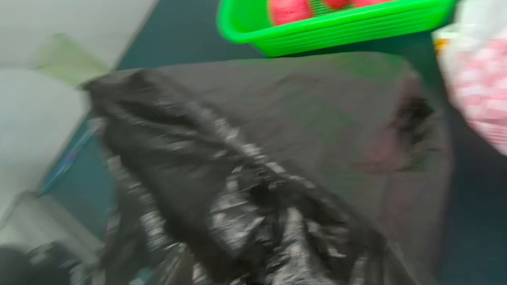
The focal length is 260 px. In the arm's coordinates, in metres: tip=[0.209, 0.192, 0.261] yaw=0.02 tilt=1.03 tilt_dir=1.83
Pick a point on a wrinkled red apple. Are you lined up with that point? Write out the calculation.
Wrinkled red apple: pixel (288, 2)
Going straight down, the gripper lands at: (363, 273)
Offset right in the picture ≈ -0.057 m
Offset up in the picture ≈ 0.353 m
Picture right, in the arm's axes = (cos(yaw), sin(yaw)) = (cos(0.02), sin(0.02)) = (1.000, 0.020)
Picture up, in the arm's axes = (-sin(yaw), cos(yaw)) = (-0.020, 1.000)
Move = offset right × picture right + offset up × picture up = -0.057 × (1.000, 0.020) + 0.353 × (-0.020, 1.000) = (-0.064, 0.352) m
Target = tip + move = (0.209, 0.192) + (-0.064, 0.352) = (0.145, 0.544) m
Length of the move = √((-0.064)² + 0.352²) = 0.358 m
Lined up (within 0.02 m)? 0.358 ≥ 0.02, so no
